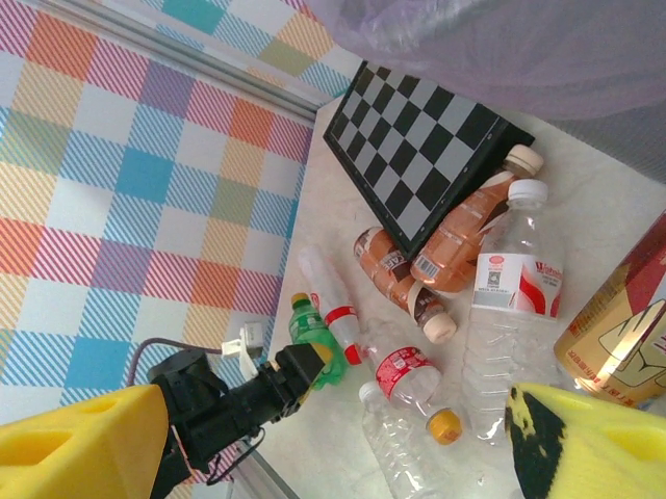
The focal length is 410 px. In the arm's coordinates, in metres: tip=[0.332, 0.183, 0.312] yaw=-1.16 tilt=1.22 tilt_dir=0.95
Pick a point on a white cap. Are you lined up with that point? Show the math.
White cap: pixel (523, 189)
Where the gripper would land, going straight down: right of the picture
Error right in the picture ≈ -0.064 m
Error up in the picture ≈ 0.201 m
Picture right, in the arm's axes = (cos(yaw), sin(yaw)) = (cos(-1.16), sin(-1.16)) = (0.399, -0.917)
Picture up, in the arm's axes = (-sin(yaw), cos(yaw)) = (0.917, 0.399)
Move = error right × picture right + error up × picture up = -0.064 × (0.399, -0.917) + 0.201 × (0.917, 0.399) = (0.159, 0.139) m
New position = tip + move = (0.332, 0.183) + (0.159, 0.139) = (0.491, 0.322) m
Distance to move = √(0.159² + 0.139²) = 0.211 m
Lined up (within 0.02 m)? 0.211 ≥ 0.02, so no
